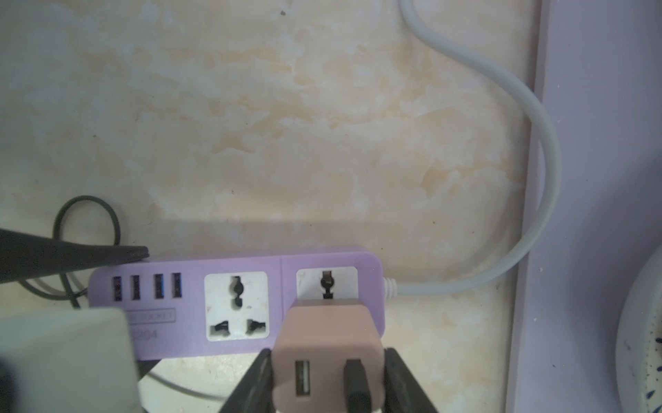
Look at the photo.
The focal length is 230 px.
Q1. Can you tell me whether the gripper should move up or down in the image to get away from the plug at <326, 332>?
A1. down

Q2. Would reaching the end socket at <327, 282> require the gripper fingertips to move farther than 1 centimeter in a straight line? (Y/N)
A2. Y

